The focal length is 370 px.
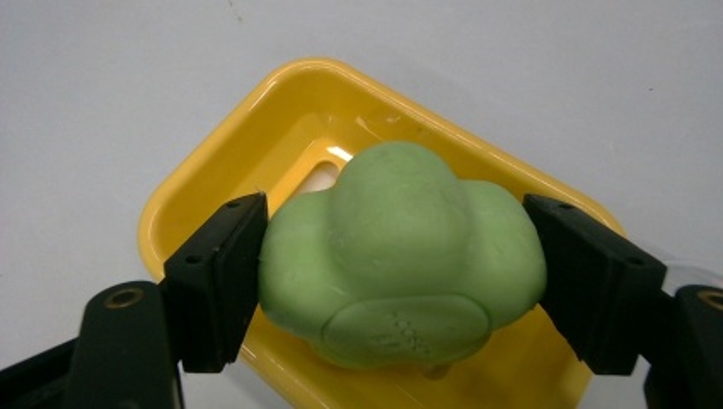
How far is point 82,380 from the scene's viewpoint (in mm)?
48

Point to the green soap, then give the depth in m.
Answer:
(401,256), 0.063 m

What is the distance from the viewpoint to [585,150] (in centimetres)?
15.2

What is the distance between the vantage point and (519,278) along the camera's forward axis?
0.071 m

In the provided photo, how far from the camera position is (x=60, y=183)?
0.529 feet

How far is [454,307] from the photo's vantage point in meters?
0.069

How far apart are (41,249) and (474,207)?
0.171 metres

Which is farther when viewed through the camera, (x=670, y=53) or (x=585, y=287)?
(x=670, y=53)

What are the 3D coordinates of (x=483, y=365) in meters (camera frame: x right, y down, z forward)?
(0.039, 0.051, 0.118)

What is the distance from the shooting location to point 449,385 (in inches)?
4.60

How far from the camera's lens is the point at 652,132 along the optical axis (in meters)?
0.153

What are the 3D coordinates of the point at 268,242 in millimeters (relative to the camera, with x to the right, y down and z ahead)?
(-20, 8, 80)

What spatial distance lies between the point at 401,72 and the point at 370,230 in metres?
0.129

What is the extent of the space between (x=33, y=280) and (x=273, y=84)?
0.123m

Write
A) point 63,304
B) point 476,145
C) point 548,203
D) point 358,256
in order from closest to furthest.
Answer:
1. point 358,256
2. point 548,203
3. point 476,145
4. point 63,304

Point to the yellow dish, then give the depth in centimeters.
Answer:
(212, 183), 12.7 centimeters

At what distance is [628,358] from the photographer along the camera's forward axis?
2.72 inches

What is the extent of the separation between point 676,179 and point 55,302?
0.807 ft

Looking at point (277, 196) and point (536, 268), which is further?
point (277, 196)
